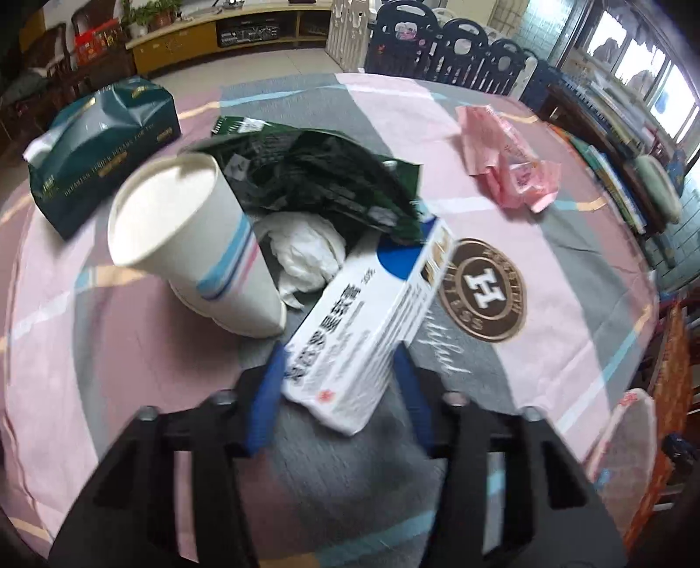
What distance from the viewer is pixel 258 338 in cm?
14.1

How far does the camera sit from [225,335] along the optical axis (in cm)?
14.0

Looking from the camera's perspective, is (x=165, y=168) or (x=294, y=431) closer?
(x=165, y=168)

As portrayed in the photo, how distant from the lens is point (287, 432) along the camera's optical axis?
0.123 m

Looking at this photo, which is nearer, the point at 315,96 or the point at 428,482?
the point at 428,482

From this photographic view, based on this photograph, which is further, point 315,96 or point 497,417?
point 315,96

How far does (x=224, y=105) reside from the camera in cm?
23.6

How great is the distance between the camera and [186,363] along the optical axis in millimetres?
130

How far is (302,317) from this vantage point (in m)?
0.151

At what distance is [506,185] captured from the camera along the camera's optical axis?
0.651 ft

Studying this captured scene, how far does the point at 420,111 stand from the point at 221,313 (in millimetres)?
317

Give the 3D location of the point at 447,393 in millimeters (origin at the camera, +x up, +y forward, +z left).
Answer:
(-38, 79, -36)

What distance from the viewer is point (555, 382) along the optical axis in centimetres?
14.9

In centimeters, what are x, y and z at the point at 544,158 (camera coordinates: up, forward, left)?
(19.0, 29.4, -32.1)

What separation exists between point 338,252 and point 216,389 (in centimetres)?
10.1

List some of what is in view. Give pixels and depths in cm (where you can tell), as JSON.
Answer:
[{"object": "white medicine box", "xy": [372, 315], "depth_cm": 12.9}, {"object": "crumpled white tissue", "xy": [306, 254], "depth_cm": 13.4}, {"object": "dark green tissue pack", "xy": [105, 144]}, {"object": "dark green wrapper", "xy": [315, 179], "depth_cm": 11.7}, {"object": "white paper cup", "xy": [193, 245], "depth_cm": 7.6}, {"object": "crumpled pink bag", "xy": [508, 157], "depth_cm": 19.3}]

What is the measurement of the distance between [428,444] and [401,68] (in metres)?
1.619

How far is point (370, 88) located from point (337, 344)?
12.89 inches
